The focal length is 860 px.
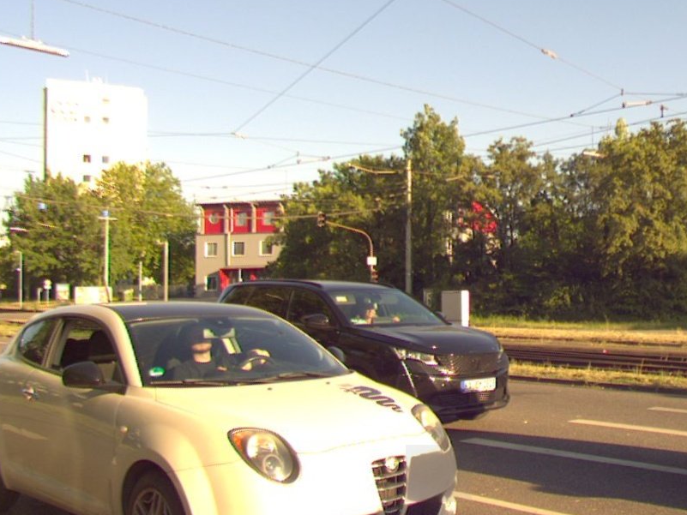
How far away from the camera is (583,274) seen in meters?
50.3

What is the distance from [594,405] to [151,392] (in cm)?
793

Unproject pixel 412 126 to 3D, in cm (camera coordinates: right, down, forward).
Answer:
(521, -949, 6397)

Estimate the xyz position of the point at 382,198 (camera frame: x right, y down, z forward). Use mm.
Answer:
(3065, -4396, 65613)

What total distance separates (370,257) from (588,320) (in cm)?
2224

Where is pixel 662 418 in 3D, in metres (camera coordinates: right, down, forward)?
(3.86, 1.90, 9.85)

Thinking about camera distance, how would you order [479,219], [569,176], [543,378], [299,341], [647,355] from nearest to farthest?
[299,341], [543,378], [647,355], [479,219], [569,176]

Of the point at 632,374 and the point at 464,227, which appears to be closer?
the point at 632,374

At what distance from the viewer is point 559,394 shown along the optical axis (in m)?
12.7

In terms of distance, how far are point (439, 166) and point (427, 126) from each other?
9.69 ft

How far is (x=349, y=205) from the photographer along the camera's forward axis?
6535 cm

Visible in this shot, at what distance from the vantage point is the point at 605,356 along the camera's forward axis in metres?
21.8

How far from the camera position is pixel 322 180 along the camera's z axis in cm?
6717

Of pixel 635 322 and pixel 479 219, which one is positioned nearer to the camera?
pixel 635 322

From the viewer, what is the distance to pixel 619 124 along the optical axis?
163 feet

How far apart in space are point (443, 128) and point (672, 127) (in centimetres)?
2055

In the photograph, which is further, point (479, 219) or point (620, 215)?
point (479, 219)

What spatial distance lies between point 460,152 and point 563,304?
708 inches

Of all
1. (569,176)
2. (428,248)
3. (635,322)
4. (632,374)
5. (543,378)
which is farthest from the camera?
(428,248)

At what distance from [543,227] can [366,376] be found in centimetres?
5444

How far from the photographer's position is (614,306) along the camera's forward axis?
46626 millimetres

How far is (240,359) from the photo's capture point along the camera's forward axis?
648 cm

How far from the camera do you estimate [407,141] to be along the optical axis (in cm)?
6375
